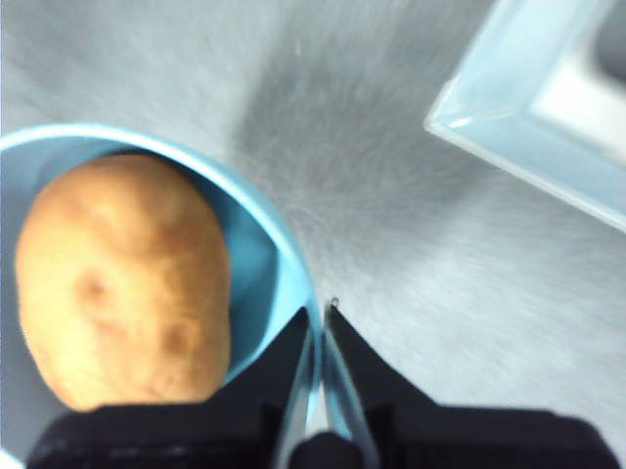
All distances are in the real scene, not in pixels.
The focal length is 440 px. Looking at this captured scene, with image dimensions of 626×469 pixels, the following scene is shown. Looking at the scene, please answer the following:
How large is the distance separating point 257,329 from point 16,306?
80 mm

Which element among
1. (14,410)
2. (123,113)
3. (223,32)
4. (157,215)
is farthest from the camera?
(123,113)

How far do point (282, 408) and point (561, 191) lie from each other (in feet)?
0.575

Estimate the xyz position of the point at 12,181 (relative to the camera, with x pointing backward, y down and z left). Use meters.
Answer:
(-0.131, -0.015, 0.092)

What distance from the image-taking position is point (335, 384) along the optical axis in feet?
0.320

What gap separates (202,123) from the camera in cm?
22.6

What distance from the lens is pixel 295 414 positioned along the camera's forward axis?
3.51 inches

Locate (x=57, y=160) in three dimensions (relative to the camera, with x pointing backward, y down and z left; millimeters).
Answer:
(-133, -22, 79)

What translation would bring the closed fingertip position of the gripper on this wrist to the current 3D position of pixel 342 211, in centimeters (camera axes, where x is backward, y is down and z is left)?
(-8.8, -3.7, -1.1)

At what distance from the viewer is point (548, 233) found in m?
0.204

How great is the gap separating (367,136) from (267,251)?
0.087m

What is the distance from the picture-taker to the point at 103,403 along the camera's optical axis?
0.380 feet

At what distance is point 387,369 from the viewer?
93mm

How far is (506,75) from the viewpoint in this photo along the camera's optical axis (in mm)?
193

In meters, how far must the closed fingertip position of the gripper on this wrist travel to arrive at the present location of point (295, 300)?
0.020

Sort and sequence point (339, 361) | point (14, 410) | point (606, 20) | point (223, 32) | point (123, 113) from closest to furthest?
point (339, 361) → point (14, 410) → point (606, 20) → point (223, 32) → point (123, 113)

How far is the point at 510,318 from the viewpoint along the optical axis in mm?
217

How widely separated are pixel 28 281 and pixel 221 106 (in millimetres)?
132

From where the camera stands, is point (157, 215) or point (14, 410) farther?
point (14, 410)

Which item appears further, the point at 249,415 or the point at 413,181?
the point at 413,181

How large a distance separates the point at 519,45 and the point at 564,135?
0.143ft

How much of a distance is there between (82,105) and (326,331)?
0.665 ft

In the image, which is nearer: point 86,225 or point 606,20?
point 86,225

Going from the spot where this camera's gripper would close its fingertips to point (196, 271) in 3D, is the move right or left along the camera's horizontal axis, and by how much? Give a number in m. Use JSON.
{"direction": "left", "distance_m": 0.036}

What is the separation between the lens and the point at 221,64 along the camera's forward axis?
21.7 centimetres

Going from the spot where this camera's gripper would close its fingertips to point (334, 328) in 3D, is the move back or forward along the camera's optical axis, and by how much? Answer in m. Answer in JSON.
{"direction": "back", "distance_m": 0.021}

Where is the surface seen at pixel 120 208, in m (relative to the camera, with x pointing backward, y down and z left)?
(-0.118, -0.007, 0.053)
